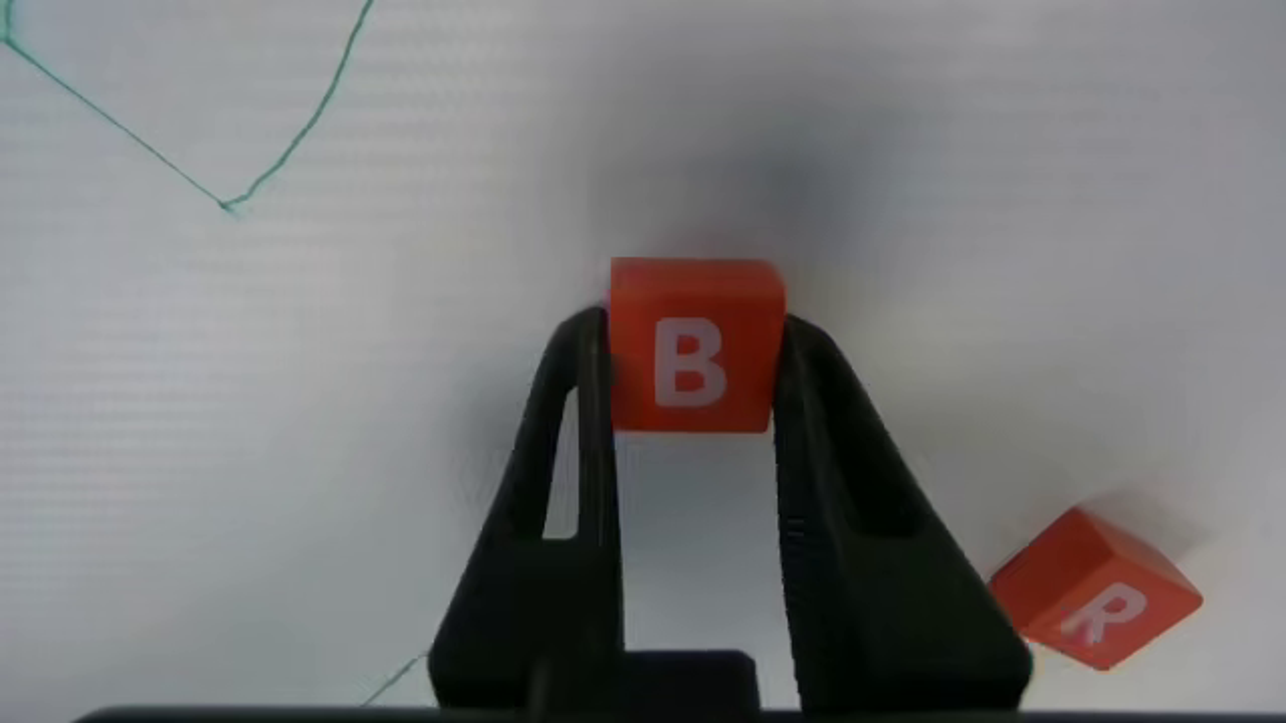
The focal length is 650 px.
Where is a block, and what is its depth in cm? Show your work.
Position in the image: (694, 310)
Edge pixels: (609, 345), (780, 345)
Span in the image = 780 - 609 = 171 px
Physical span: about 2.9 cm
Distance = focal length * physical span / span in the image = 650 * 2.9 / 171 = 11.0 cm
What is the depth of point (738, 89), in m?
0.108
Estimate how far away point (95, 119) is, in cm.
11.0
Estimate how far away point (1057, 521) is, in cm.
15.1
